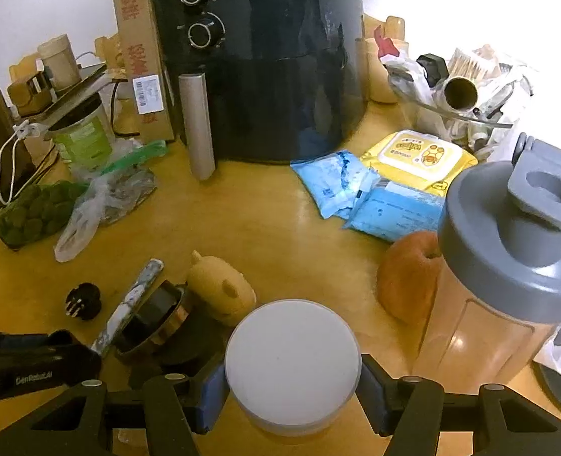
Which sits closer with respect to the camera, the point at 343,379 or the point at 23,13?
the point at 343,379

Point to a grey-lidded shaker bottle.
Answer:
[524,254]

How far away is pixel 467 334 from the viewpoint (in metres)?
0.17

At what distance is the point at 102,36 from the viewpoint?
2.844 ft

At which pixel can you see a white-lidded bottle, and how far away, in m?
(292,366), 0.120 m

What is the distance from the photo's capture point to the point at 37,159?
0.65 m

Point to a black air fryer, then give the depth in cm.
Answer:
(267, 54), 39.1 cm

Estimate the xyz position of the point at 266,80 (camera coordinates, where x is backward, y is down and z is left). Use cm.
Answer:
(-41.4, -17.1, 1.7)

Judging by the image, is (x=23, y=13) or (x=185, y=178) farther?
(x=23, y=13)

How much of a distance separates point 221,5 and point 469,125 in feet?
1.01

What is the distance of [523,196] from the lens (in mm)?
109

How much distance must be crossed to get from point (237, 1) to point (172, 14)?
0.09 m

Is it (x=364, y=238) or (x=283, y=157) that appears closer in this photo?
(x=364, y=238)

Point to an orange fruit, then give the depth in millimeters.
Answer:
(408, 275), 275 millimeters

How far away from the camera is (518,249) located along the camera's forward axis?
0.400ft

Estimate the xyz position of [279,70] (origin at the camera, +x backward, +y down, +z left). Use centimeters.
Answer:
(-40.6, -18.0, 0.2)

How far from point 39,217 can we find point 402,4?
2.221 ft

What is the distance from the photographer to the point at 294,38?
1.249 ft

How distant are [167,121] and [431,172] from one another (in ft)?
1.28

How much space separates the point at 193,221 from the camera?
1.428 feet

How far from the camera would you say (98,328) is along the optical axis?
0.34 m
